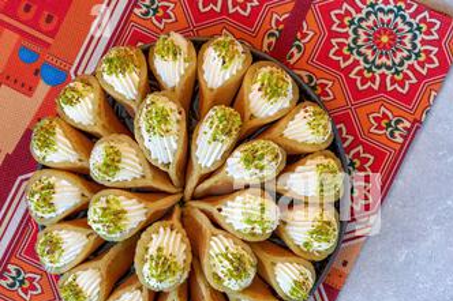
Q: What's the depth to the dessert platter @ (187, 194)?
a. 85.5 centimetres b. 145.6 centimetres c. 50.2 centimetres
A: a.
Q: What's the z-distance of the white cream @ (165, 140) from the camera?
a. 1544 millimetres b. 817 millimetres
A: b.
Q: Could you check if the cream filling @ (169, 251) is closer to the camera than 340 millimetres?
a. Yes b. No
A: b.
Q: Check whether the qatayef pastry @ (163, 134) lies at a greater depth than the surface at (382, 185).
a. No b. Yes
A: a.
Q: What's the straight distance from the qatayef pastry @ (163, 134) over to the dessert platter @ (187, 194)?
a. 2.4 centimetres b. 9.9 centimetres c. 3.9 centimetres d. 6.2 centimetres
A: d.
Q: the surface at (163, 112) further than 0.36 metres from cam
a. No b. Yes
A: b.
